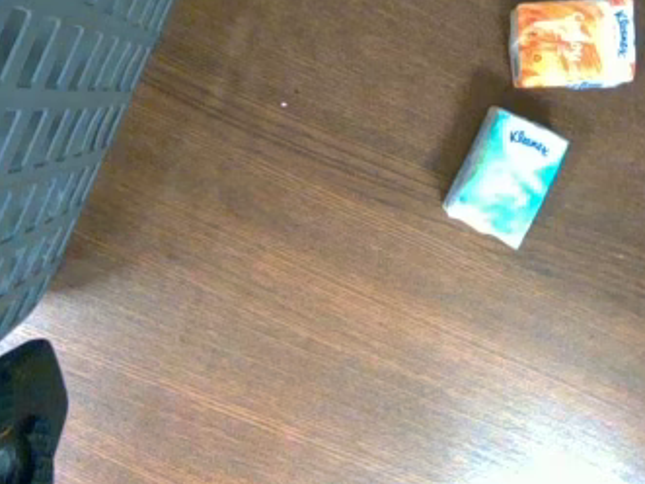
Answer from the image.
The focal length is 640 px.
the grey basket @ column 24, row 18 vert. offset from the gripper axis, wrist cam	1.7 centimetres up
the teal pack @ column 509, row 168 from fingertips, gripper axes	8.0 centimetres right, then 11.2 centimetres down, then 27.6 centimetres forward
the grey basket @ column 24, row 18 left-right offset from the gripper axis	12.1 centimetres left
